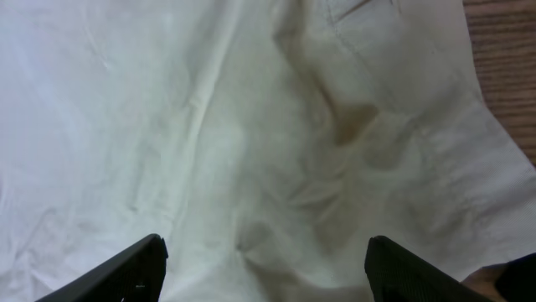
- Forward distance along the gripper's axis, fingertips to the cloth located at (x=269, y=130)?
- 8.0 cm
